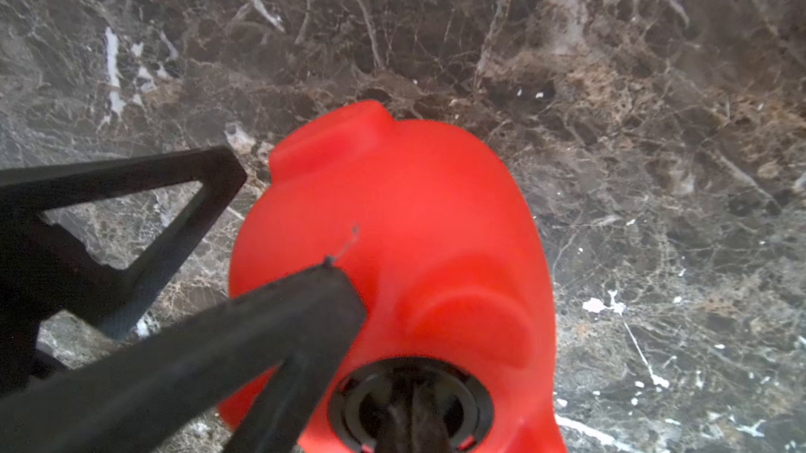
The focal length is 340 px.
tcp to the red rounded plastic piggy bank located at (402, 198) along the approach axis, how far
~0.3 inches
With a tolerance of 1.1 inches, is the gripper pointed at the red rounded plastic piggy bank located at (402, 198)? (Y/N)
N
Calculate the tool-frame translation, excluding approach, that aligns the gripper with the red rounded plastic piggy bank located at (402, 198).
left 0.1 inches, up 2.2 inches
